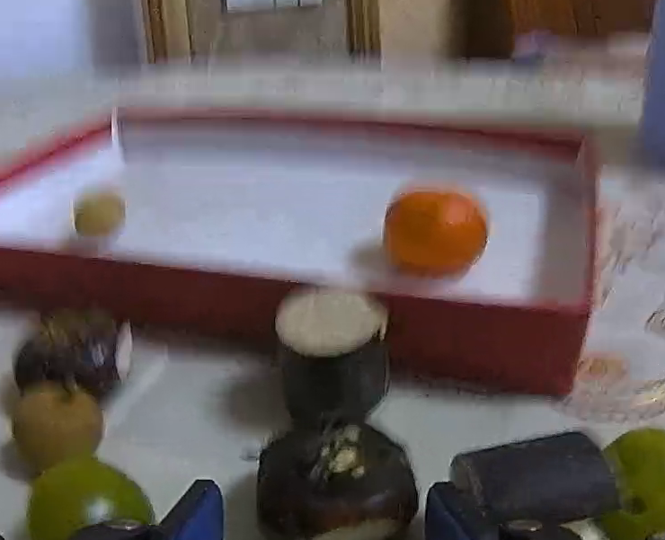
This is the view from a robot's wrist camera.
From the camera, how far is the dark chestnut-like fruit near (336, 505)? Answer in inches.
5.4 in

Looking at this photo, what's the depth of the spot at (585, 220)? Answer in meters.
0.286 m

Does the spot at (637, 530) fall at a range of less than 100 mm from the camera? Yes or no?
no

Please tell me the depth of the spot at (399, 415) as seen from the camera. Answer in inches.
8.3 in

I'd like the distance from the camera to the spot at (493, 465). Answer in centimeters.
14.8 cm

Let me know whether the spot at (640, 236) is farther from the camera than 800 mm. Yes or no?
no

